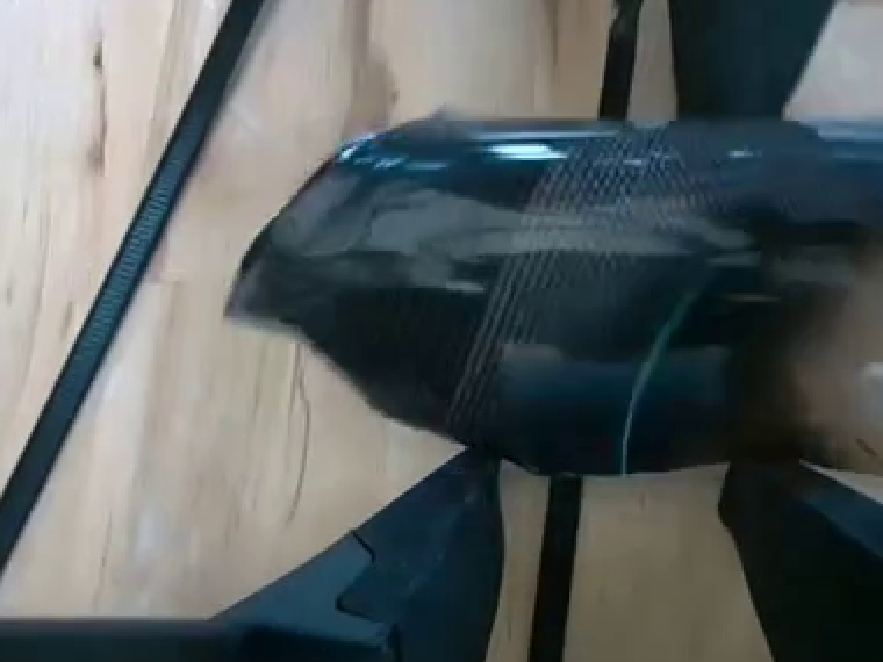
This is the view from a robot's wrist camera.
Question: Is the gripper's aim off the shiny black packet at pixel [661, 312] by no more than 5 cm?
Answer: Yes.

